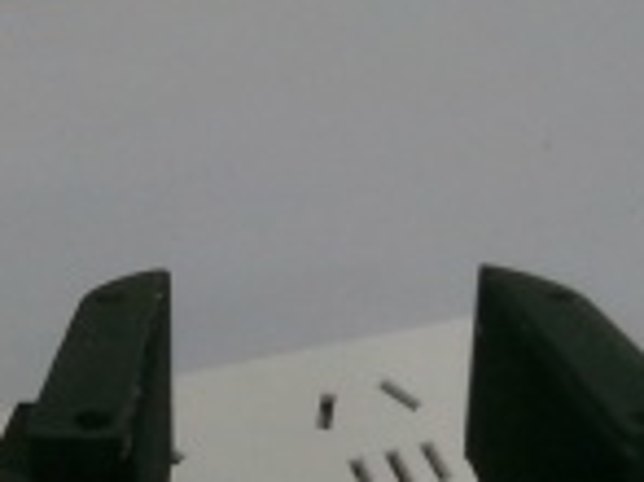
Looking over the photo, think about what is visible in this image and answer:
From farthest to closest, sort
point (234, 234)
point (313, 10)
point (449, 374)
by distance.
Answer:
point (313, 10)
point (234, 234)
point (449, 374)

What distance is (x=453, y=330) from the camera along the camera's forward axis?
17.8 centimetres

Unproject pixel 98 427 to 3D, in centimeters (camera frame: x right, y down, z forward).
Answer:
(-1.8, 1.5, 7.5)

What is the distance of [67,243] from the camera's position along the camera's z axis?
225mm

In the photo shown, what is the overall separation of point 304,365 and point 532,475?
3.04 inches

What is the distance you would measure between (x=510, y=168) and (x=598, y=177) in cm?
2.5

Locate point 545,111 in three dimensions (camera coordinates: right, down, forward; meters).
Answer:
(0.066, -0.039, 0.299)

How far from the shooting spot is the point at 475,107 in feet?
0.972

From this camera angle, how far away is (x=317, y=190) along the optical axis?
255 millimetres

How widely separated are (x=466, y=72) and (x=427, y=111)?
29 millimetres

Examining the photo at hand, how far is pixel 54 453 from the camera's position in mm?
72

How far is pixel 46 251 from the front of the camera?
0.728ft

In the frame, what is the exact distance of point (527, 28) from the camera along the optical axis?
33.7cm

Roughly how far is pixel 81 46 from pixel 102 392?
233 millimetres

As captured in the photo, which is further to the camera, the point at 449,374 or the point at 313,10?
the point at 313,10

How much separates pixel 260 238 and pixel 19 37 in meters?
0.115

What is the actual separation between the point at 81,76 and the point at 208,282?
0.307 ft

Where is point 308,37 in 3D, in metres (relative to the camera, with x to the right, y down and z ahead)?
(-0.005, -0.066, 0.315)

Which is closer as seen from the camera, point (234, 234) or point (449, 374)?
point (449, 374)

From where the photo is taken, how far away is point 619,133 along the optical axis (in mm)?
296

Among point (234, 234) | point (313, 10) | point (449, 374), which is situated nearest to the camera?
point (449, 374)

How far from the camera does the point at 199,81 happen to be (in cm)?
28.6
